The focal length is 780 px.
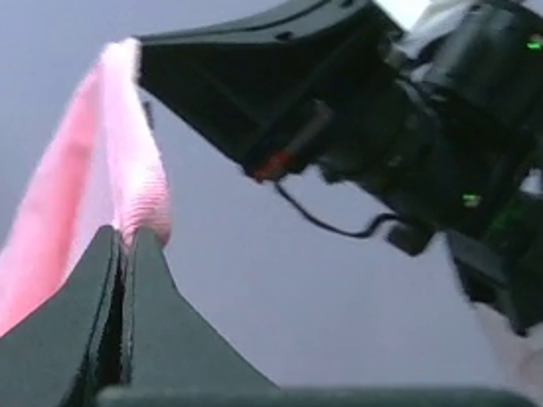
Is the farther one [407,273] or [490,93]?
[407,273]

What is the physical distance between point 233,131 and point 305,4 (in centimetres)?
7.1

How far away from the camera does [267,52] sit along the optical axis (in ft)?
1.199

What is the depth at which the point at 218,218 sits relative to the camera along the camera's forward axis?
0.804m

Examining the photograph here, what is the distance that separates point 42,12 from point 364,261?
16.37 inches

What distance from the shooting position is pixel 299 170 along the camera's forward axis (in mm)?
383

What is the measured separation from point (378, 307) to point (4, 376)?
0.764 metres

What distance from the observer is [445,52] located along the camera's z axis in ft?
1.389

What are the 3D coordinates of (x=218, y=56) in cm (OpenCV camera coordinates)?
(-2.5, -7.0, 36.2)

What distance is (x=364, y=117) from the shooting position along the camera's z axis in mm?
380

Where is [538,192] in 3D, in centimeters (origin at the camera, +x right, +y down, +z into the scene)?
(14.4, -0.7, 44.6)

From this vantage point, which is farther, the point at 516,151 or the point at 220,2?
the point at 220,2

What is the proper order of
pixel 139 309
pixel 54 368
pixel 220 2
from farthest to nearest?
1. pixel 220 2
2. pixel 139 309
3. pixel 54 368

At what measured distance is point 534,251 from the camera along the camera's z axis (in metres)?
0.435

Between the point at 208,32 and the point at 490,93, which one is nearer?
the point at 208,32

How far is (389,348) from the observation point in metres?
0.834

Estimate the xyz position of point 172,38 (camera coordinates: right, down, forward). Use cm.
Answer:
(-4.6, -7.7, 35.6)

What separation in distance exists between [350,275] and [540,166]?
1.311 feet

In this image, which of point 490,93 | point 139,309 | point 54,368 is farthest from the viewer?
point 490,93

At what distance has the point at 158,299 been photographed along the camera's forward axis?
10.5 cm

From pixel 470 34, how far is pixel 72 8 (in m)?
0.465

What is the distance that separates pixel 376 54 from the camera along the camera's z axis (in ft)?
1.230

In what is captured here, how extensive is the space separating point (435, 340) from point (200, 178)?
0.958 ft
